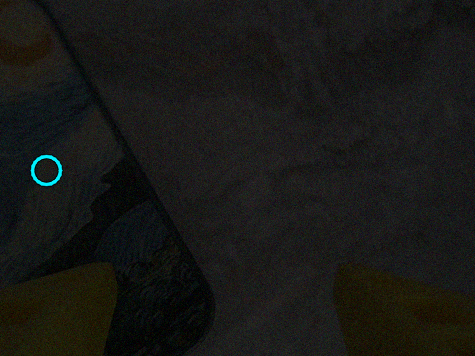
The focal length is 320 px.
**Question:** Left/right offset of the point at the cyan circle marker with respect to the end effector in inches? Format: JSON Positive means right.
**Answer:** {"right_in": -3.5}

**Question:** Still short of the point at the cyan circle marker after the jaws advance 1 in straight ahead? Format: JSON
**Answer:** {"estimate": true}

